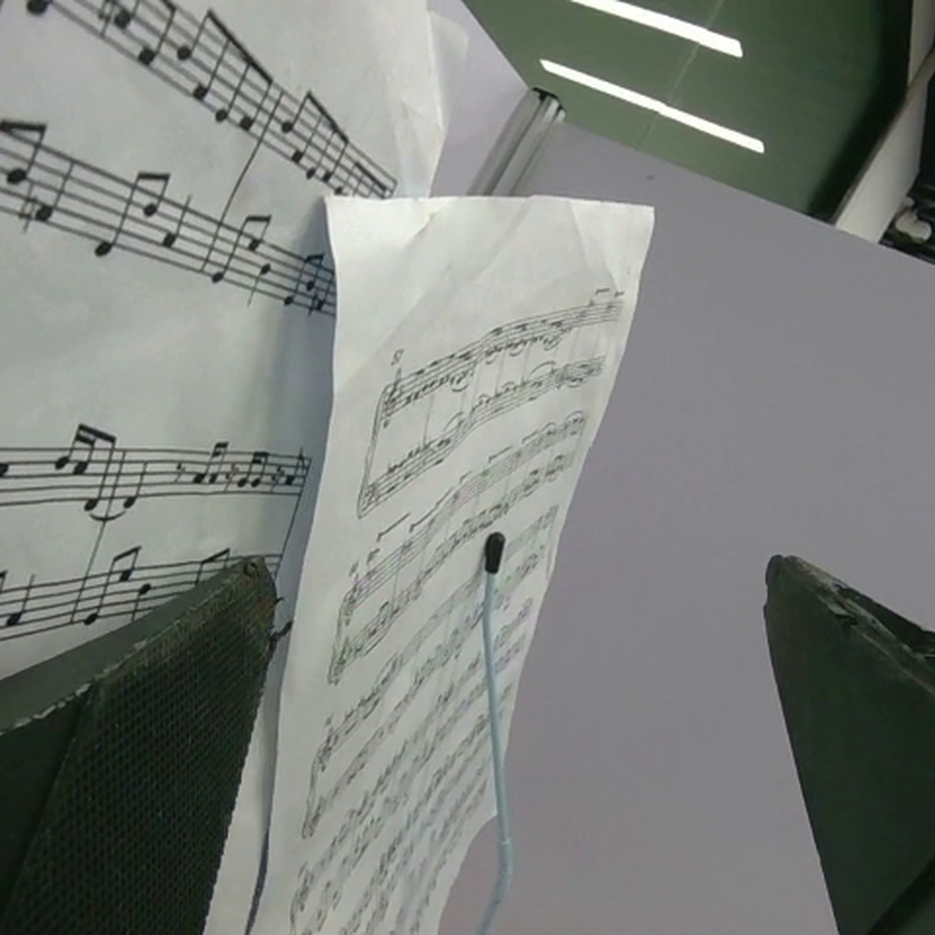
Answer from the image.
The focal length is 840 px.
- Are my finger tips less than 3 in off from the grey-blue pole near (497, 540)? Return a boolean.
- False
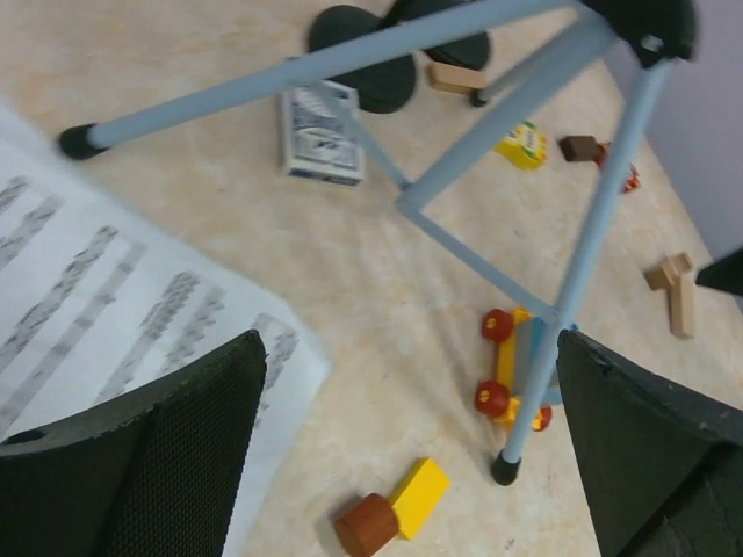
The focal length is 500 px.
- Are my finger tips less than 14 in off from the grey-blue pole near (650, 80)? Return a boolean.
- True
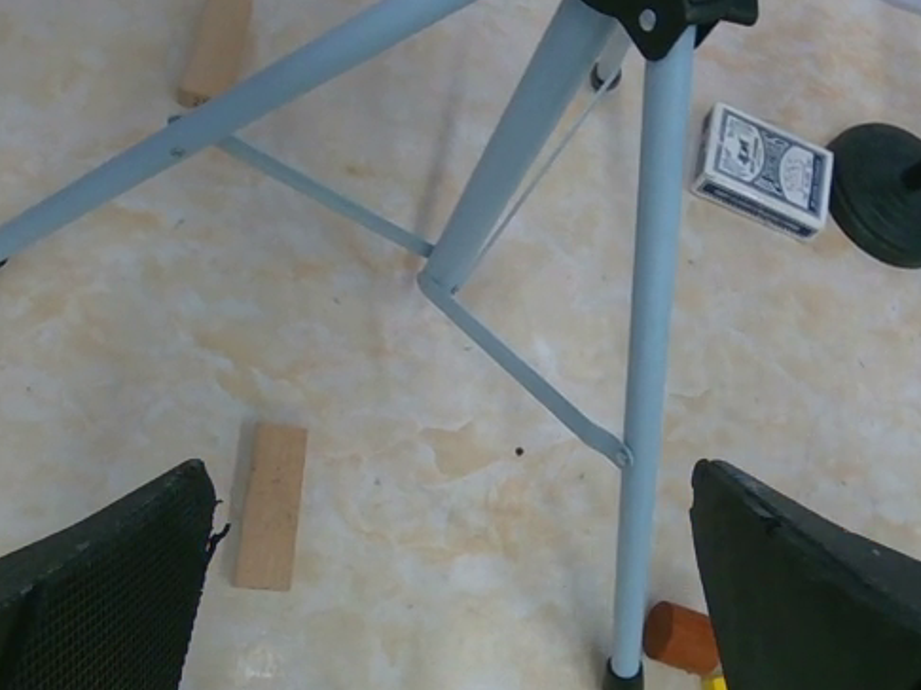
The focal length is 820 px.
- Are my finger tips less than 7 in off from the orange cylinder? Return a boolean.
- False
